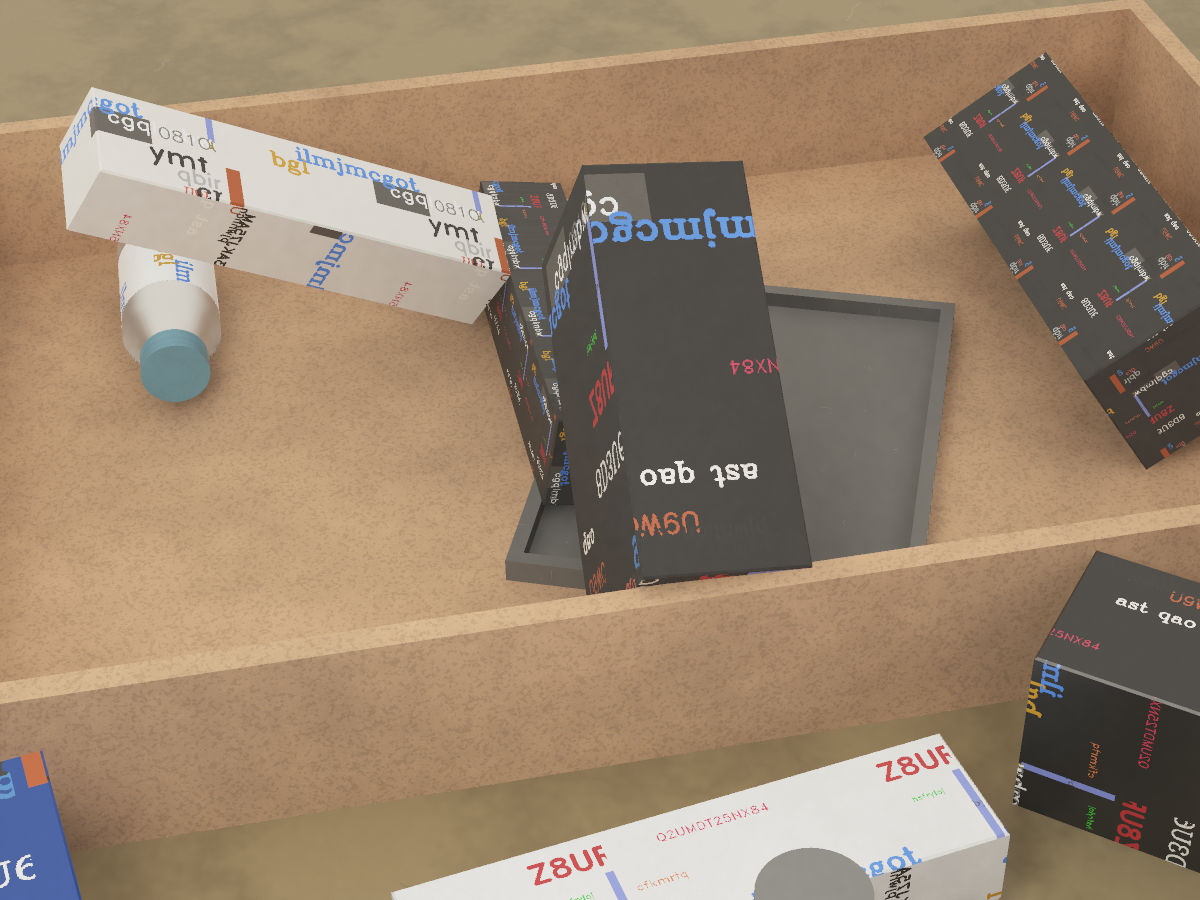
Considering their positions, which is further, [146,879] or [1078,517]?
[1078,517]

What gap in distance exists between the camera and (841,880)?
54.3 cm

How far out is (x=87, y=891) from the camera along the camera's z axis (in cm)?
74.8

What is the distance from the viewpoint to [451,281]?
94.5 cm

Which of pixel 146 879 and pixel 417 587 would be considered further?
pixel 417 587

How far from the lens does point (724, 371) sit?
0.781 m

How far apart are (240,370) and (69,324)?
94mm

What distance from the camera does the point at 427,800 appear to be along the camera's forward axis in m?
0.779

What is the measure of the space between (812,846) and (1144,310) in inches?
11.82

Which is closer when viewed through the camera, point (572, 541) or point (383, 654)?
point (383, 654)

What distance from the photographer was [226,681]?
2.390 feet

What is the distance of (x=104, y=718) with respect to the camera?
0.727 meters

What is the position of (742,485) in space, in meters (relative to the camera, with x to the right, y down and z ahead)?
(0.050, 0.013, 0.766)

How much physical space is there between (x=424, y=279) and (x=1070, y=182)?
0.289 m

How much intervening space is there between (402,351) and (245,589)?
0.172m

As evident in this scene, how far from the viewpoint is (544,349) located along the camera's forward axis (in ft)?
2.971

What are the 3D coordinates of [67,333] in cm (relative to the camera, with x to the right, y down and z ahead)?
(-24.9, -5.4, 101.1)
